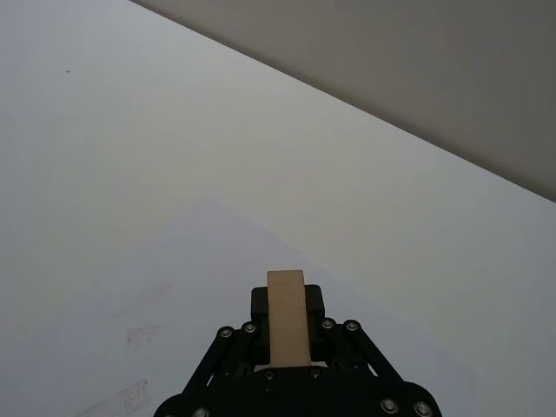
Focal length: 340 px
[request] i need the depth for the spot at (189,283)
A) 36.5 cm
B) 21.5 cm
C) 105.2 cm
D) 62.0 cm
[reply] B)
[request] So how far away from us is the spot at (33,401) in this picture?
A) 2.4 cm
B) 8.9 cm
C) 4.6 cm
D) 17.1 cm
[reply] D)
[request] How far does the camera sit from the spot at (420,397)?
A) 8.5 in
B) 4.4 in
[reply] B)
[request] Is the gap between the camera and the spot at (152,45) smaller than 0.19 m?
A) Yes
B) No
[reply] B)
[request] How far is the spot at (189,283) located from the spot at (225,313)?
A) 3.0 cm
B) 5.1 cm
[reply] A)
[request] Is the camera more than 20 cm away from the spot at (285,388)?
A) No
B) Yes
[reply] A)
